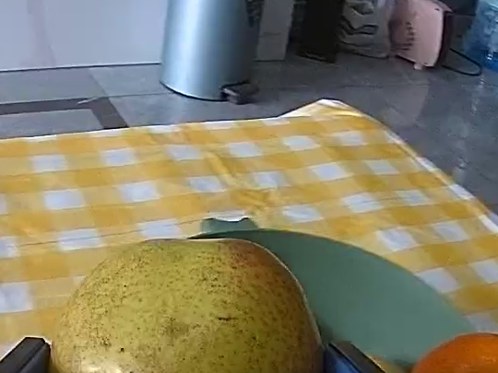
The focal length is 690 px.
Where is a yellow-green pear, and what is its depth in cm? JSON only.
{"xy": [180, 366], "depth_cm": 11.9}
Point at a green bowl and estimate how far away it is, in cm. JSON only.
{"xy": [364, 302], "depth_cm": 38.6}
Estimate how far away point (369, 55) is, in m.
2.207
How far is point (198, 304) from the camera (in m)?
0.126
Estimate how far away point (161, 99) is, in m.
1.724
